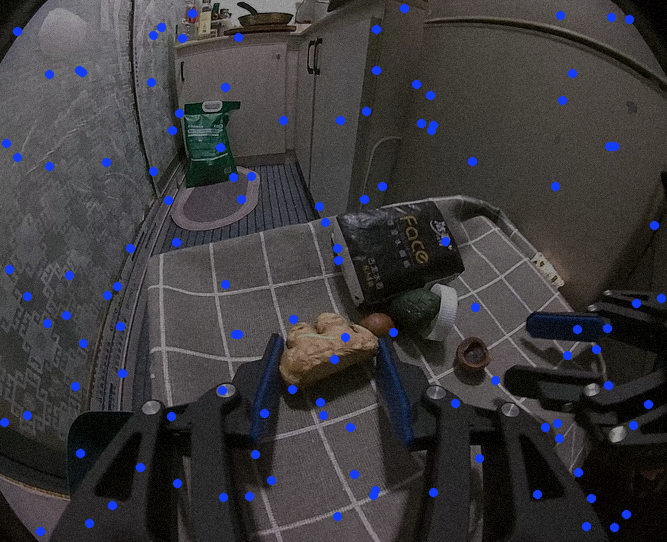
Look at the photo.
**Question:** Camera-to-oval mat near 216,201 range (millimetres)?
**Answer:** 1025 mm

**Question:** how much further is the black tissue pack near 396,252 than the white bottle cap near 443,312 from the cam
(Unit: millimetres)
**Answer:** 21 mm

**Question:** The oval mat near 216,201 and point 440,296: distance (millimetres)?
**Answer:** 1101 mm

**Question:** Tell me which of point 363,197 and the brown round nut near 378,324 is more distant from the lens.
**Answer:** Point 363,197

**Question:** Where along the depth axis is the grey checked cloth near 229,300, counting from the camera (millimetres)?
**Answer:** 137 mm

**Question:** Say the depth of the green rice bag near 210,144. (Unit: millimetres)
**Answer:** 1022 mm

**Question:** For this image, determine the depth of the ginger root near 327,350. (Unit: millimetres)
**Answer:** 109 mm

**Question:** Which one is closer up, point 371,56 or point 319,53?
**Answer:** Point 371,56

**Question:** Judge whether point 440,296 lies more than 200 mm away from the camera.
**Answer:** No

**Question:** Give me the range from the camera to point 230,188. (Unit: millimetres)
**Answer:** 1107 mm

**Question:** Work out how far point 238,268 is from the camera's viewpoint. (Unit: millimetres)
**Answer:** 148 mm

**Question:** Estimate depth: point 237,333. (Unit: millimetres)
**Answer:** 125 mm

